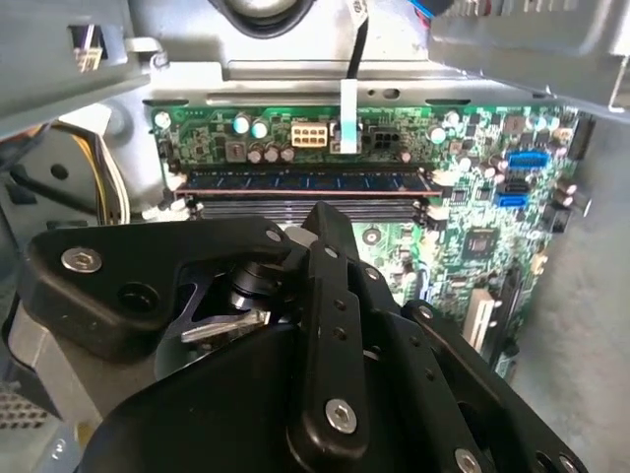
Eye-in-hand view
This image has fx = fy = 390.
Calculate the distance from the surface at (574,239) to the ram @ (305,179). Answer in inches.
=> 6.7 in
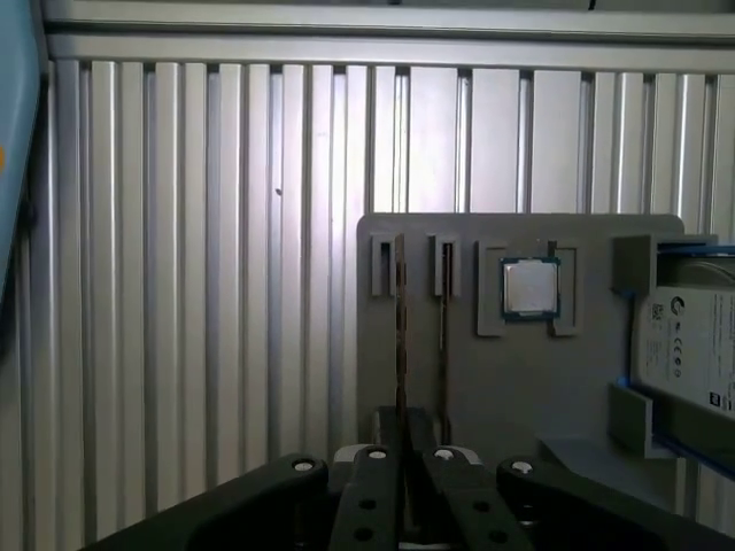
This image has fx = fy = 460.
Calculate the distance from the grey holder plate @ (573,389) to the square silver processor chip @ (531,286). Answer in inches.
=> 3.0 in
